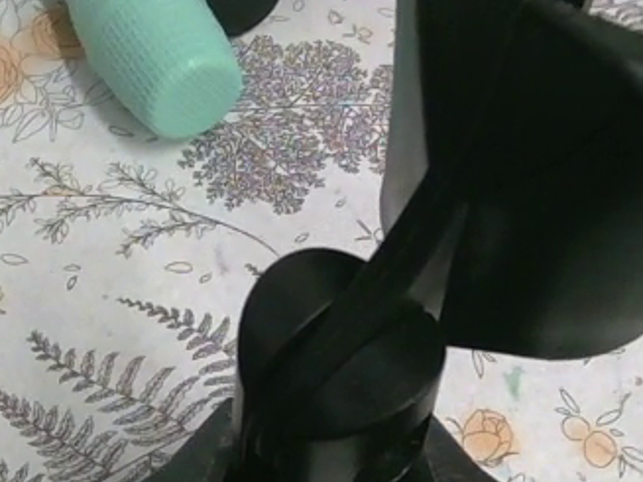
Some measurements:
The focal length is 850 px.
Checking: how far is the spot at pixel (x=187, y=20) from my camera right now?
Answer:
I'd say 28.1 centimeters.
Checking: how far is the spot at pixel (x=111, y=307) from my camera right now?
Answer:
I'd say 26.6 centimeters.
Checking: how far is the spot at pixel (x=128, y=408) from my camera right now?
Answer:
I'd say 24.9 centimeters.
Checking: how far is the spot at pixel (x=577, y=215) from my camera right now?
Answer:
I'd say 7.2 centimeters.
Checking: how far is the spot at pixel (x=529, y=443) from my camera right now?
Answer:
I'd say 26.6 centimeters.
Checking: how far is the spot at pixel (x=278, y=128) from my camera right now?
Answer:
I'd say 31.9 centimeters.
